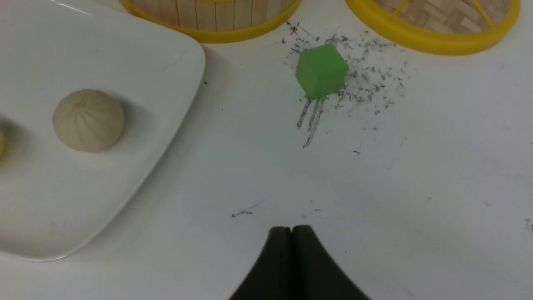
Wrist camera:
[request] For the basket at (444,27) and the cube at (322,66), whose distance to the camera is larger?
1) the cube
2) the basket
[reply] 2
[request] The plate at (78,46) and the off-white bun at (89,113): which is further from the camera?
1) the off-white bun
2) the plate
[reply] 2
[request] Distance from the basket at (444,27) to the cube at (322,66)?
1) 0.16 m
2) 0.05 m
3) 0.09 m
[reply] 1
